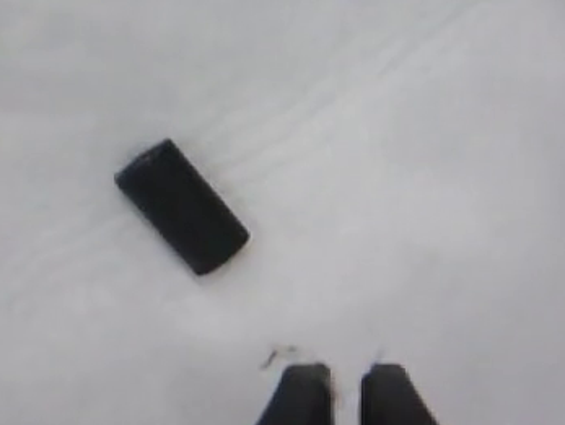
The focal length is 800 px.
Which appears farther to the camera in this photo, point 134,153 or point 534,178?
point 534,178

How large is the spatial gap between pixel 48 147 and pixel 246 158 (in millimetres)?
49

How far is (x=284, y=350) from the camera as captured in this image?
226mm

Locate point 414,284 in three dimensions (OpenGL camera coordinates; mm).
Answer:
(39, -21, -234)

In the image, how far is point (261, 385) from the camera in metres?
0.23

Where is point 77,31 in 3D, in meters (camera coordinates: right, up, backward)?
(-0.049, 0.043, -0.194)

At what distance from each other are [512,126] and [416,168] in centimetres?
3.4

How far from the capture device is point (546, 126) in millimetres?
237

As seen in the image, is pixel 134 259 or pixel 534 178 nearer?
pixel 134 259

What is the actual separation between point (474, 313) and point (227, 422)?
0.08 meters

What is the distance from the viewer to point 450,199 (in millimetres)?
232

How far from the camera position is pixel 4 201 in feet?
0.65

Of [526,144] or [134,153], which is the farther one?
[526,144]

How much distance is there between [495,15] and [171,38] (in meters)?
0.09

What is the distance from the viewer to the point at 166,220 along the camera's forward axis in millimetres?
197

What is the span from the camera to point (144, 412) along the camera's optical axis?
0.22 m

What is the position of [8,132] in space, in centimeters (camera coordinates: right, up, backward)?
(-6.4, 1.9, -19.4)

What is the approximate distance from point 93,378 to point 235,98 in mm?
81

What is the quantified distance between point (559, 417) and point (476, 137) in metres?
0.10

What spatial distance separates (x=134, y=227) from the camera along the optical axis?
207 millimetres

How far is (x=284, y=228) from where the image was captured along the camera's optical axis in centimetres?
21.9
